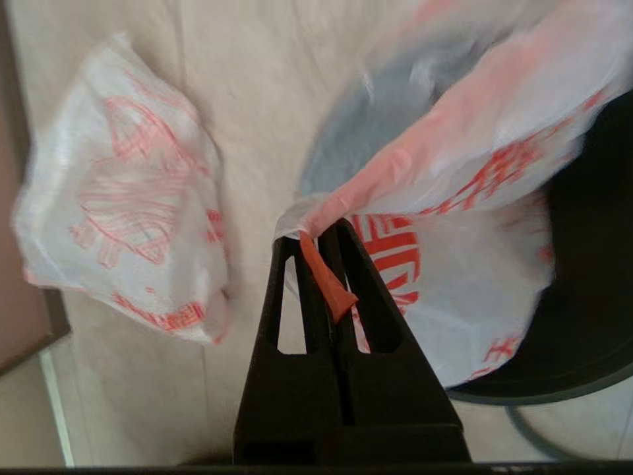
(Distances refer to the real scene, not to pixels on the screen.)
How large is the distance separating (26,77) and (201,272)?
439mm

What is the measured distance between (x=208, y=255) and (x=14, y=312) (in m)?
0.389

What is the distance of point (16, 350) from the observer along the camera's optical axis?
2.224ft

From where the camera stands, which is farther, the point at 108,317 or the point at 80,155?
the point at 108,317

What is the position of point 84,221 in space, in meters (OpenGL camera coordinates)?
(-0.272, 0.018, -0.467)

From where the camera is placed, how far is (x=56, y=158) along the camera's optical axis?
508 millimetres

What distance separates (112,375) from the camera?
2.570 ft

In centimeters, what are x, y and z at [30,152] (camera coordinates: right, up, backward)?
(-47.5, 14.2, -65.3)

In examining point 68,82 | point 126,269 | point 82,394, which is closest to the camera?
point 126,269

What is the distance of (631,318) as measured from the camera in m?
0.290

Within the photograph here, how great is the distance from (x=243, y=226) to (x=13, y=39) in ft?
1.514

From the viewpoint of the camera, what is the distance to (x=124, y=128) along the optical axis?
52.4cm

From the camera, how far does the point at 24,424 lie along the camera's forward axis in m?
0.772

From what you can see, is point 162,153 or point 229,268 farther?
point 229,268

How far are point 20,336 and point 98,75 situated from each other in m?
0.477

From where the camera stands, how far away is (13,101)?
61.8cm

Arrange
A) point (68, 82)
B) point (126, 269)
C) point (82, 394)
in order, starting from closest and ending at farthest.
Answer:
point (126, 269) → point (68, 82) → point (82, 394)

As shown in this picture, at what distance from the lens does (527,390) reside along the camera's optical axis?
0.994 feet

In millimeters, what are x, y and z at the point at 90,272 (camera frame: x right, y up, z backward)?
(-271, -42, -481)

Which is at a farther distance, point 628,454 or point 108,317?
point 108,317

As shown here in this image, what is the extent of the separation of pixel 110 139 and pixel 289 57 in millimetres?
253

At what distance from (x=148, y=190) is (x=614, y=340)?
469 millimetres

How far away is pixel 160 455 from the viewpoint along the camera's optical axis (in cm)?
80.9
